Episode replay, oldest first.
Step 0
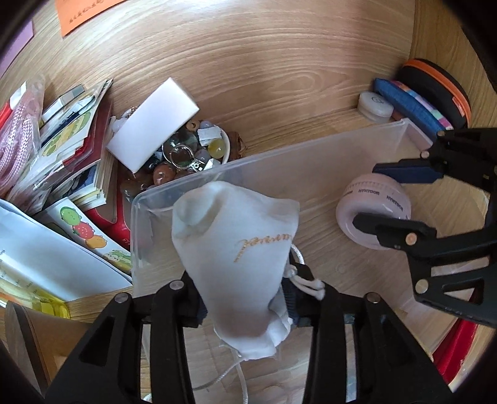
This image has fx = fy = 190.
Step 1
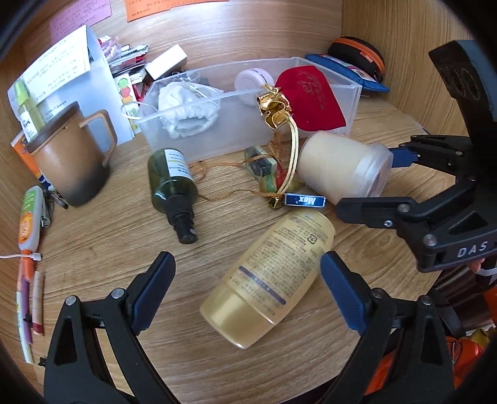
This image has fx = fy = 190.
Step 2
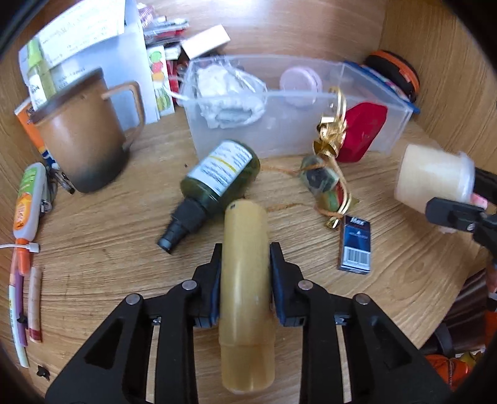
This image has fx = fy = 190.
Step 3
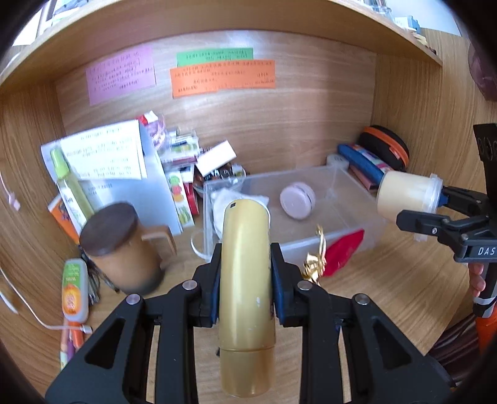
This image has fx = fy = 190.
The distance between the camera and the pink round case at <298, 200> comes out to 307 millimeters.
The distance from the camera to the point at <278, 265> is 91 millimeters.
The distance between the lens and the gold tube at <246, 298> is 74 millimeters.
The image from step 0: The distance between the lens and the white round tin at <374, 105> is 230 millimeters.
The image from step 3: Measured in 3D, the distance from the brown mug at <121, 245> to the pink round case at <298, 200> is 262 millimeters.
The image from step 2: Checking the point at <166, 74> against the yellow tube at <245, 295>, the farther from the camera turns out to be the point at <166, 74>.
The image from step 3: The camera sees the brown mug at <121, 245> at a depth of 169 millimeters.
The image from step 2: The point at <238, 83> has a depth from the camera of 209 millimeters.
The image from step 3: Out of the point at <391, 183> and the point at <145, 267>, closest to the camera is the point at <391, 183>.
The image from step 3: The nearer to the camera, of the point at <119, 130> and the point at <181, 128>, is the point at <119, 130>.
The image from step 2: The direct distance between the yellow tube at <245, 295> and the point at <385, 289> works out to 121 millimeters.
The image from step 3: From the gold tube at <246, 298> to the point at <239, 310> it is 6 millimeters.
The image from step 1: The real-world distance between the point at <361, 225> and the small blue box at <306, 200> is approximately 67 millimeters.
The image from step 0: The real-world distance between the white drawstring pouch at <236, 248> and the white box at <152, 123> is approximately 103 millimeters.
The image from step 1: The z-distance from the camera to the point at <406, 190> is 169 millimeters.
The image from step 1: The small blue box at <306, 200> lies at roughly 129 millimeters from the camera.
